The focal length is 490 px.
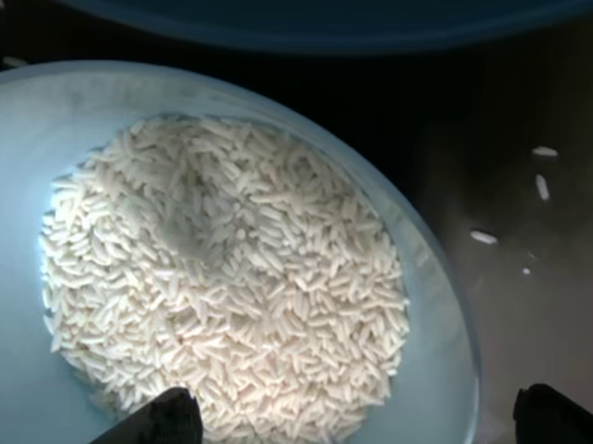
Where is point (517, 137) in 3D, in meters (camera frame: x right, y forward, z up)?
(0.053, 0.112, 0.020)

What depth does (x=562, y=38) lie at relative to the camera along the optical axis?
0.104m

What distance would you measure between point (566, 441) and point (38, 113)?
103mm

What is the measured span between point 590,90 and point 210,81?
0.088 meters

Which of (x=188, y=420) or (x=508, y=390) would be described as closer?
(x=188, y=420)

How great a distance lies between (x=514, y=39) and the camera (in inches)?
4.15

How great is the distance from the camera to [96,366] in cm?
14.0

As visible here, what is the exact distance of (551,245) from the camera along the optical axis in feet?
0.393

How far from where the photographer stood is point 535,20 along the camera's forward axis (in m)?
0.060

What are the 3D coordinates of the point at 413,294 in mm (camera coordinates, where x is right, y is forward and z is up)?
(29, 115, -18)

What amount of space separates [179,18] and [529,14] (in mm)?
46

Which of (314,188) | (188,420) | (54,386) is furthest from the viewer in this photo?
(54,386)

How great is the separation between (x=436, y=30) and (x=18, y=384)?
0.423 ft

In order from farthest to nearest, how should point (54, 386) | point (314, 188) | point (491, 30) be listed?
point (54, 386) > point (314, 188) > point (491, 30)

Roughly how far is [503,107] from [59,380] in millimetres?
135

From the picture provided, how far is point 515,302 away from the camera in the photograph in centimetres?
12.7

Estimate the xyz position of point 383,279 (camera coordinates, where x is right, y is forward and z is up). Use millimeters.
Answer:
(22, 119, -14)

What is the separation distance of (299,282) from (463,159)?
1.97 inches

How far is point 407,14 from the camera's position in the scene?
0.070 m

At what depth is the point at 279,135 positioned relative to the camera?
0.380ft

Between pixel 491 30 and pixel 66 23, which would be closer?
pixel 491 30

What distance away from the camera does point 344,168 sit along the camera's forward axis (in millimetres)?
113

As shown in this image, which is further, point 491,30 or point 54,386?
point 54,386
